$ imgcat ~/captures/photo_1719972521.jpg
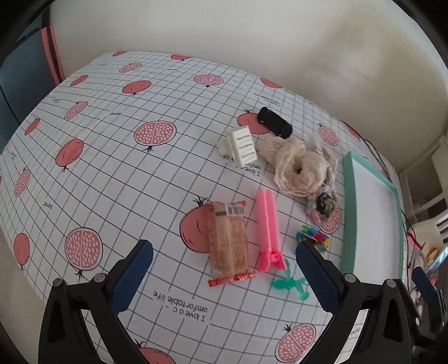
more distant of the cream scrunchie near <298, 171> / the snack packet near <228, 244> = The cream scrunchie.
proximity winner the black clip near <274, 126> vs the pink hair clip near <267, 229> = The pink hair clip.
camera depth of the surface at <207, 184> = 9.1 in.
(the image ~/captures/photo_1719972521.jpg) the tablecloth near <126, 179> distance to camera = 8.3 in.
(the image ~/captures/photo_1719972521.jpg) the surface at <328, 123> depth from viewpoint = 14.5 in.
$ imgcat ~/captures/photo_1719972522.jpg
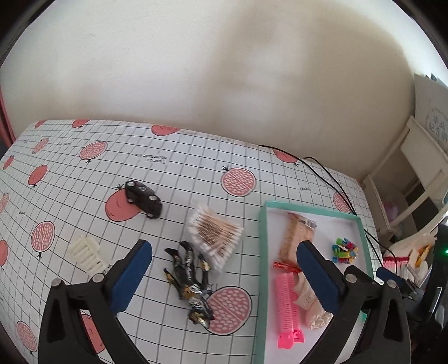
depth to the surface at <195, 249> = 7.5 in.
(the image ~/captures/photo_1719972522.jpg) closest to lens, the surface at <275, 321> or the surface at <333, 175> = The surface at <275, 321>.
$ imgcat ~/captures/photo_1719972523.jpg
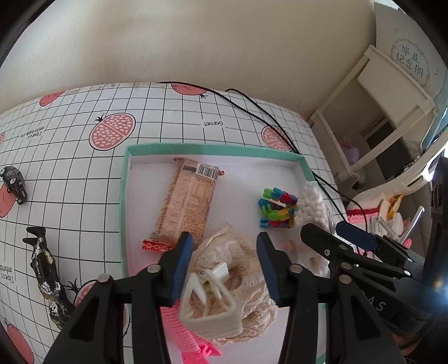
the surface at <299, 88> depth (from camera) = 13.8 in.
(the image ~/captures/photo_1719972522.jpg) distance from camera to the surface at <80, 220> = 7.8 in.
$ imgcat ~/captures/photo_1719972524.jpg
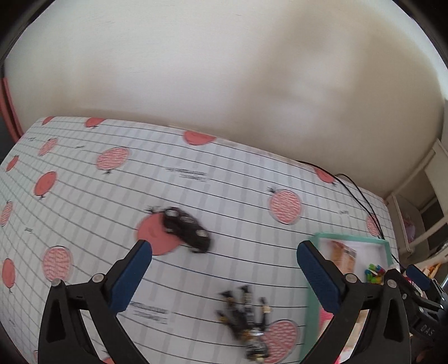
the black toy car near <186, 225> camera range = 7.5 in.
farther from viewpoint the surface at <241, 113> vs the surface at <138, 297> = The surface at <241, 113>.
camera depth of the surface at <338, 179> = 13.3 in.
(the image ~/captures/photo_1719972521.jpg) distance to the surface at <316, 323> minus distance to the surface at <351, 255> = -1.2 in.
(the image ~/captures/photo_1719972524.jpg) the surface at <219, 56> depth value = 10.3 in.
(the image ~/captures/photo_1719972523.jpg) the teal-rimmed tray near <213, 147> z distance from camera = 7.1 in.
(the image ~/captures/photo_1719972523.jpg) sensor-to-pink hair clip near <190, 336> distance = 3.8 in.
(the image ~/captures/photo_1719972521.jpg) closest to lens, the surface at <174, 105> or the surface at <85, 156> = The surface at <85, 156>.
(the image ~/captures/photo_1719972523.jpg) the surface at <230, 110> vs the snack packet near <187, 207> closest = The snack packet near <187, 207>.
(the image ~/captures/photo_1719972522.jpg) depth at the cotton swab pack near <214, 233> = 8.1 in.
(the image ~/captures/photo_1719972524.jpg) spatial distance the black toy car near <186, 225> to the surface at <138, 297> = 4.3 in.
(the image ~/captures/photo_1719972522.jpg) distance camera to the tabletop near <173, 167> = 11.7 in.
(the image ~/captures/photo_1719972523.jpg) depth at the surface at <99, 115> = 7.1 in.
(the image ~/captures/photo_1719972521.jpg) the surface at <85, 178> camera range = 7.8 in.
